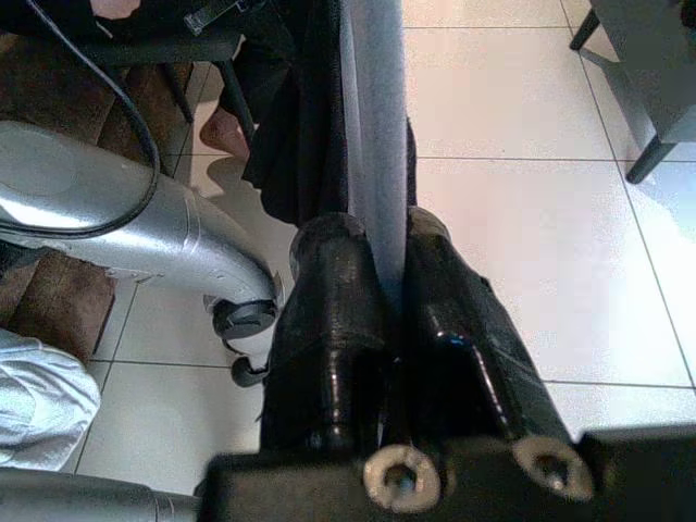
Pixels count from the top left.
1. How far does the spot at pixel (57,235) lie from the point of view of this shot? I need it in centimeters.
29.1 cm.
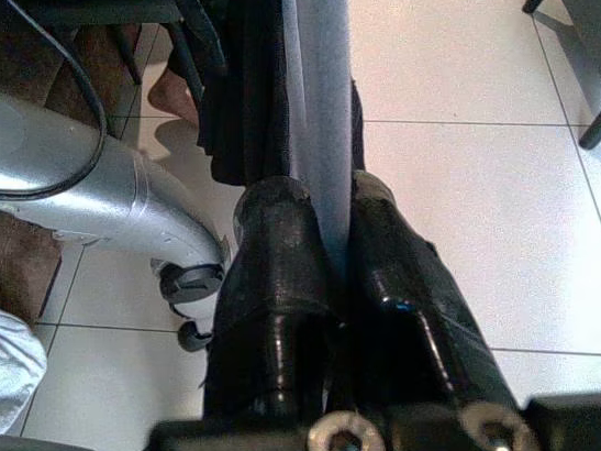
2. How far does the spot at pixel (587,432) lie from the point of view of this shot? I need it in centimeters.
5.4 cm.
